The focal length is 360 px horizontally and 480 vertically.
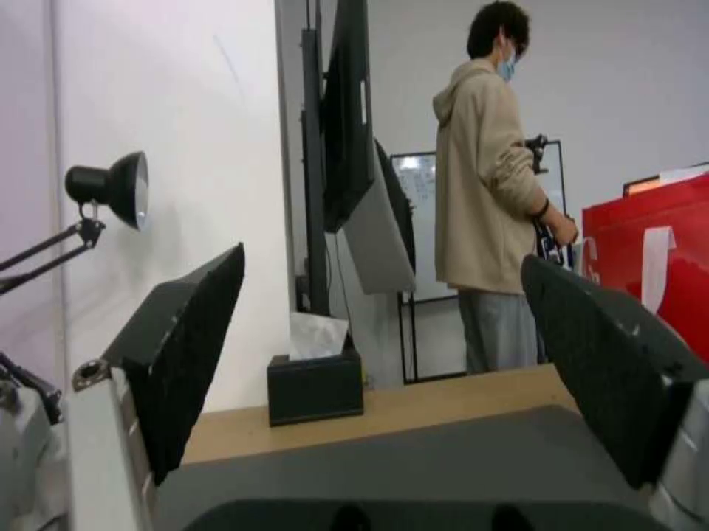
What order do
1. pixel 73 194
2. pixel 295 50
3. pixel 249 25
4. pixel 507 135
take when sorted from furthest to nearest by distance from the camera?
pixel 295 50, pixel 507 135, pixel 249 25, pixel 73 194

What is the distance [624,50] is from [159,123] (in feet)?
13.62

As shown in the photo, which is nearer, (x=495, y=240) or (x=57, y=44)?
(x=57, y=44)

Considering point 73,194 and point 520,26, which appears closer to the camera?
point 73,194

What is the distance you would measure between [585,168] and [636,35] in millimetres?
1102

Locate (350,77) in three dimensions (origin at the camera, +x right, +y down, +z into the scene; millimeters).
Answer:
(-11, -371, 931)

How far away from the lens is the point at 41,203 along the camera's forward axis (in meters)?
0.84

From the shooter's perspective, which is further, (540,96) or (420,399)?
(540,96)

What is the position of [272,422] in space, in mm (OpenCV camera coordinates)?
(-171, 242, 742)

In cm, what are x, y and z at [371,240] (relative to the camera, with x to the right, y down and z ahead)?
(9.6, -11.7, 206.7)

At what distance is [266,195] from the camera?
0.93 m

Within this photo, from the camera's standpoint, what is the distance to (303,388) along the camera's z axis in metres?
0.75

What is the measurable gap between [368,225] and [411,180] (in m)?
1.16

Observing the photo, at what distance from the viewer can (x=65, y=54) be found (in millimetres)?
880

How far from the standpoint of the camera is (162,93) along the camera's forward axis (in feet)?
2.96

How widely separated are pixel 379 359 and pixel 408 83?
1.90m

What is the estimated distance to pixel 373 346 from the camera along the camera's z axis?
311.8 centimetres

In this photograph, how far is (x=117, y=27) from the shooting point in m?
0.90

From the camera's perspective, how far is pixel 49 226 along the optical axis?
84.0 centimetres

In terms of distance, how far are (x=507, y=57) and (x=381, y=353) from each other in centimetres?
206.3

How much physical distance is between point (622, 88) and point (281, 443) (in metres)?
4.10

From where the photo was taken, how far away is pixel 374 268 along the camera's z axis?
2158 mm

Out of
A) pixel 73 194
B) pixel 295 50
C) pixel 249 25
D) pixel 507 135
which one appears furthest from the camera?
pixel 295 50
